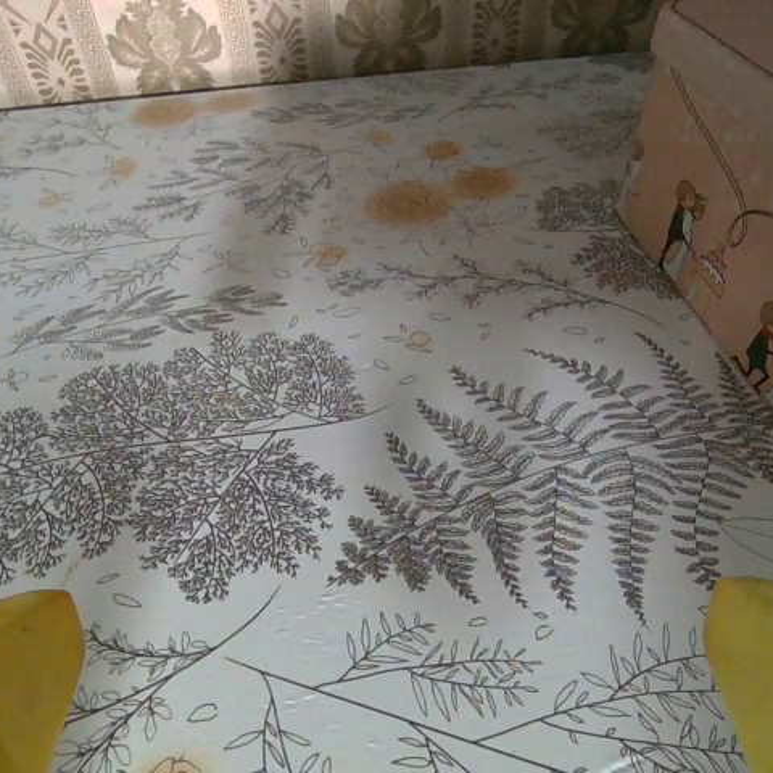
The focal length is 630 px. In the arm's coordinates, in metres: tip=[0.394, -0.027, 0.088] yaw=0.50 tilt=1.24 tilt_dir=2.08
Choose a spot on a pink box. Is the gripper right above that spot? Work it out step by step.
Pink box: pixel (760, 242)
Where the gripper would land: (401, 755)
Gap right in the picture ≈ 0.121 m
Gap up in the picture ≈ 0.131 m
Picture right, in the arm's axes = (cos(yaw), sin(yaw)) = (cos(0.50), sin(0.50)) = (0.878, 0.479)
Picture up, in the arm's axes = (-sin(yaw), cos(yaw)) = (-0.479, 0.878)
Move = gap right × picture right + gap up × picture up = 0.121 × (0.878, 0.479) + 0.131 × (-0.479, 0.878) = (0.043, 0.173) m
Goal = tip + move = (0.394, -0.027) + (0.043, 0.173) = (0.437, 0.146) m
Length of the move = √(0.043² + 0.173²) = 0.178 m
Lined up (within 0.02 m)? 0.178 ≥ 0.02, so no
